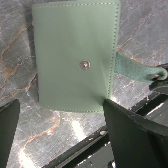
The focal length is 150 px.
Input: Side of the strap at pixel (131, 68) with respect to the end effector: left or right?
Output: Right.
